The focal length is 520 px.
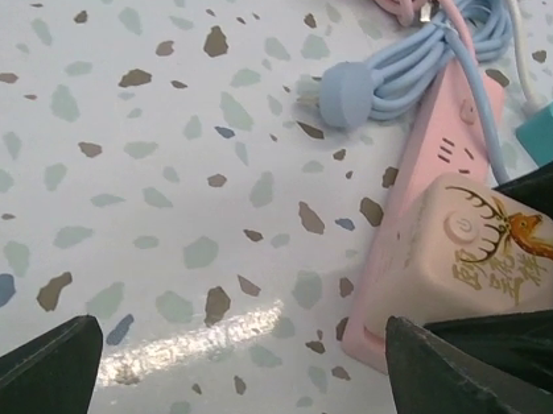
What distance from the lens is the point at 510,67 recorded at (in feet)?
1.336

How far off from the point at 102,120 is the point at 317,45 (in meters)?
0.153

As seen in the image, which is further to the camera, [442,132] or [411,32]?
[411,32]

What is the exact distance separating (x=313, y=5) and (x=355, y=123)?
4.34 inches

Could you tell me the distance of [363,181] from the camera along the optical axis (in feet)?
1.014

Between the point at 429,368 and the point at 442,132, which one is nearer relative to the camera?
the point at 429,368

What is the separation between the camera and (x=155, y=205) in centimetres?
25.8

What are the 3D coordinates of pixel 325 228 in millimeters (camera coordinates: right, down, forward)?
(27, 12, 286)

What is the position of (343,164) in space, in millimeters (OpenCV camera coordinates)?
(40, -25, 310)

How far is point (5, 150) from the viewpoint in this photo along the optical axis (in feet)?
0.801

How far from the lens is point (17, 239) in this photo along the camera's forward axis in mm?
228

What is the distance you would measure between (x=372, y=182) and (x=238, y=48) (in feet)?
0.381

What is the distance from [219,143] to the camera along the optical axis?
28.7cm

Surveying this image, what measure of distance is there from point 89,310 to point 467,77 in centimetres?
24.9

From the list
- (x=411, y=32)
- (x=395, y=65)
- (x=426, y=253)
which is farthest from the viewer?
(x=411, y=32)

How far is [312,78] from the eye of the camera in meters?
0.331

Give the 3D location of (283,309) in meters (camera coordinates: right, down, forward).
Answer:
(0.003, 0.051, 0.256)

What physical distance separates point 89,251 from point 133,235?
2.2 centimetres

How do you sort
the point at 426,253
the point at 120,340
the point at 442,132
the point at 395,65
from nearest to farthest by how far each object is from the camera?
the point at 426,253 → the point at 120,340 → the point at 442,132 → the point at 395,65

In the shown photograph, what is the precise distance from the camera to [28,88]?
26.2 cm

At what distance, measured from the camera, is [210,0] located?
33.0 centimetres

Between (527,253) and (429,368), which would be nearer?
(429,368)

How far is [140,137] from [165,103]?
2.7 cm
